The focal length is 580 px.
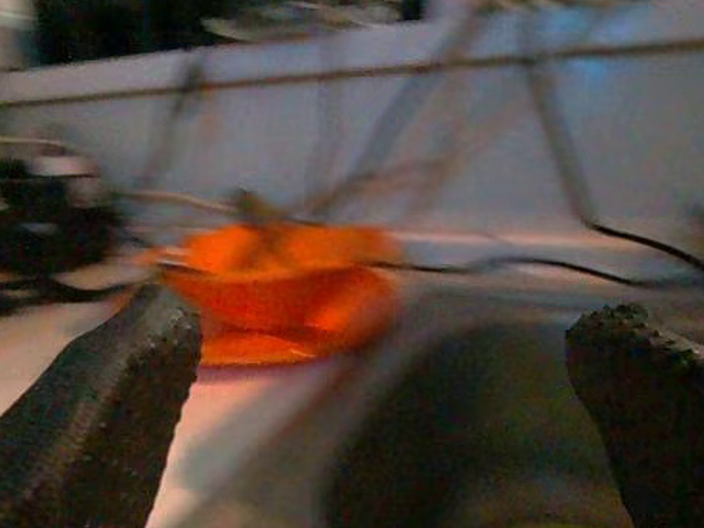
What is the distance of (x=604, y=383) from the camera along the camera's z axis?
9.1cm

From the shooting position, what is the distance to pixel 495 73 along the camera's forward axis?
498 millimetres

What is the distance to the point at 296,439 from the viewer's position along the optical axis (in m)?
0.284

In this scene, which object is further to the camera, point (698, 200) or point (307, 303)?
point (698, 200)

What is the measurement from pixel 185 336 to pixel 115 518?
0.029m

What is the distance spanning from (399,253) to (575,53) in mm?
237

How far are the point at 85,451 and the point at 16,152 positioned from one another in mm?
798

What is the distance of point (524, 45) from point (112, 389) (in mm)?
495

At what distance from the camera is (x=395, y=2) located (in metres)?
0.598

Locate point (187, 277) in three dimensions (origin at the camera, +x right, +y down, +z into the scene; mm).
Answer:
(-106, 9, 367)

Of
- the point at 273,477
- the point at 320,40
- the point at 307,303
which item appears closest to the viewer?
the point at 273,477

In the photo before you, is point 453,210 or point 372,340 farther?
point 453,210

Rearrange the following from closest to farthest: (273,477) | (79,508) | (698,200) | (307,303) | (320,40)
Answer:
1. (79,508)
2. (273,477)
3. (307,303)
4. (698,200)
5. (320,40)

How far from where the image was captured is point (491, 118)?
0.510m

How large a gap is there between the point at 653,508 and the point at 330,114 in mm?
524

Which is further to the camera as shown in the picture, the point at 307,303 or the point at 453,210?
the point at 453,210

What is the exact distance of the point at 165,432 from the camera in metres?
0.082

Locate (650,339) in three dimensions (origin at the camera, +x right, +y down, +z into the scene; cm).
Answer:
(4.2, 1.1, 8.1)

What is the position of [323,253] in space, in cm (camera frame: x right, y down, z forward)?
(-2.5, -0.9, 50.3)

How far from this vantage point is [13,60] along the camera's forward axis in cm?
81.6

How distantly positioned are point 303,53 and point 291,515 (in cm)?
45.1

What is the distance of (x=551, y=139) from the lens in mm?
498

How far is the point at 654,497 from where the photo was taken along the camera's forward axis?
7.9 cm
